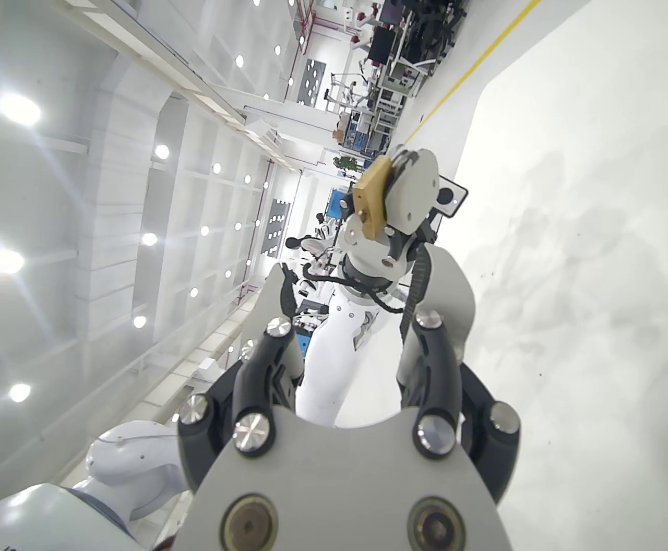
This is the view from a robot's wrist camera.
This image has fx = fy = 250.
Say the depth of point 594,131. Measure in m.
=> Somewhere near 0.229 m.
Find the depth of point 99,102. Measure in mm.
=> Roughly 2535 mm.
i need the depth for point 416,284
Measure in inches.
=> Roughly 4.1 in from the viewpoint.
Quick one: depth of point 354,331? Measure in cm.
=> Looks like 32.4 cm.
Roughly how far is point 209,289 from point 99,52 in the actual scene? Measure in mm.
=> About 4149 mm.
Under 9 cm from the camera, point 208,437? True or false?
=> True
